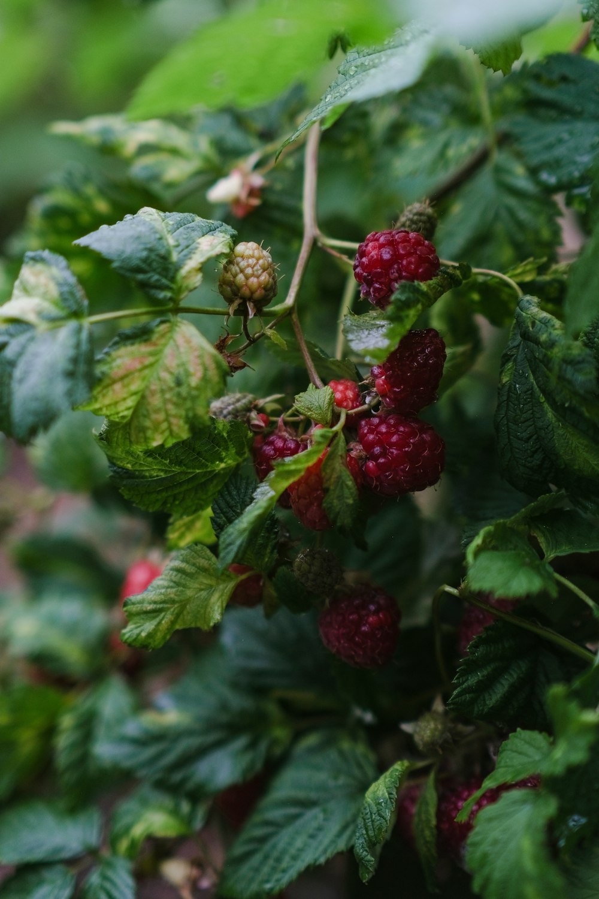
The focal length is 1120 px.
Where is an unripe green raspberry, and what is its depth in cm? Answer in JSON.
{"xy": [248, 278], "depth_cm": 20.8}
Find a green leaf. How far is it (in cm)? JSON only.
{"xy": [201, 733], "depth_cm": 28.4}
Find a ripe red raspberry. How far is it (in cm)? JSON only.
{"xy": [455, 805], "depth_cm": 22.9}
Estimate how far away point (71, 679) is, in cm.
35.0
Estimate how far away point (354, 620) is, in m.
0.223
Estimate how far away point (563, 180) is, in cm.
25.4
